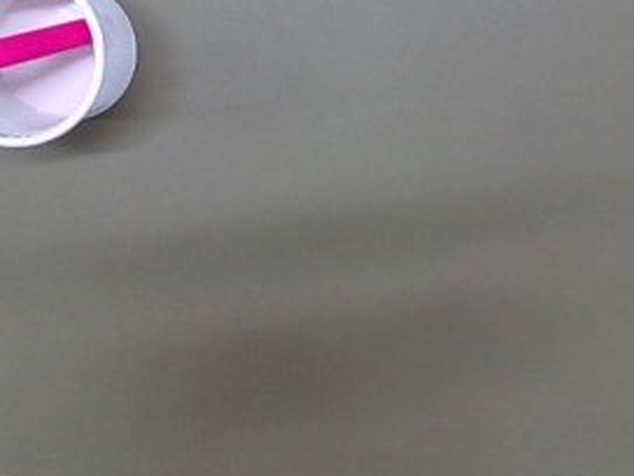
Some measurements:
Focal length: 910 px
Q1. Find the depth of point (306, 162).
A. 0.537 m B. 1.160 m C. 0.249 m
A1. A. 0.537 m

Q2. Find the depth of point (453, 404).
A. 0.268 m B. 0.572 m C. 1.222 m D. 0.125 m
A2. B. 0.572 m

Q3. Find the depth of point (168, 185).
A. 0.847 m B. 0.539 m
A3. B. 0.539 m

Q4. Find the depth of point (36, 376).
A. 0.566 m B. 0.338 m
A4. A. 0.566 m

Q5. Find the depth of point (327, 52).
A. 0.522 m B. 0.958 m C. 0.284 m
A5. A. 0.522 m

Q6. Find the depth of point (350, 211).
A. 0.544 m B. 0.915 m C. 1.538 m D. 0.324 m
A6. A. 0.544 m

